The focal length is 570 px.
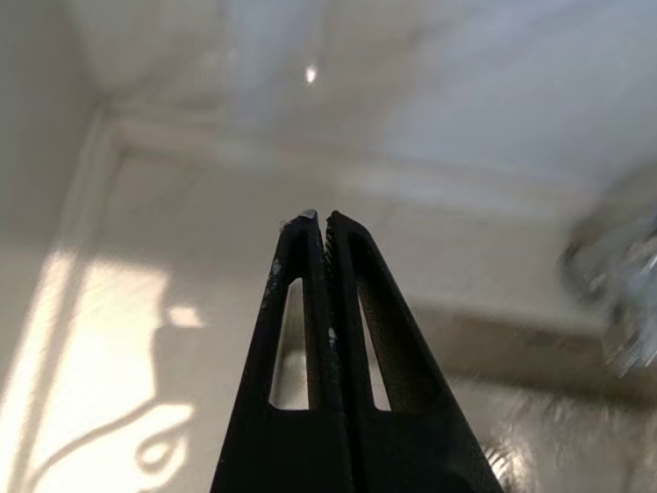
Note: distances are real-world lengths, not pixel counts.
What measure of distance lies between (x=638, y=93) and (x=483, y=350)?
0.225 m

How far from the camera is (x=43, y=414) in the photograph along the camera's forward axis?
382 millimetres

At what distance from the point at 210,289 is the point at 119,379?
0.319 ft

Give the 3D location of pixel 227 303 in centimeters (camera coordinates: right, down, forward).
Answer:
(-8.1, 4.6, 44.8)

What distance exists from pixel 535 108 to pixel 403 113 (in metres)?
0.088

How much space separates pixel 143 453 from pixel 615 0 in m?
0.404

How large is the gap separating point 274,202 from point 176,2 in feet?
0.622

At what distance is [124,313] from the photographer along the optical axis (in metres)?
0.426

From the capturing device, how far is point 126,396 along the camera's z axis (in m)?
0.403

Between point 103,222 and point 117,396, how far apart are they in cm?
14.3

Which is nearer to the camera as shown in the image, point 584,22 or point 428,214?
point 584,22

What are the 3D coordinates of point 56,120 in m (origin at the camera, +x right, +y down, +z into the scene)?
(-0.196, -0.091, 0.392)

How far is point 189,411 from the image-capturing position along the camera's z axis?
0.407 m

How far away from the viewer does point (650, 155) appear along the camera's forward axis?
43.6 centimetres

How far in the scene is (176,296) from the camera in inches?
17.35

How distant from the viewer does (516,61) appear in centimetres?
36.2

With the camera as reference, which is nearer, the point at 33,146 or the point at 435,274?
the point at 33,146

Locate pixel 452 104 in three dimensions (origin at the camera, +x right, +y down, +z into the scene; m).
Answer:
(0.085, -0.098, 0.406)

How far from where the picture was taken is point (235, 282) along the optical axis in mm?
457

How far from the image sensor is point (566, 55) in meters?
0.354

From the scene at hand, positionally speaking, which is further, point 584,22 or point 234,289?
point 234,289
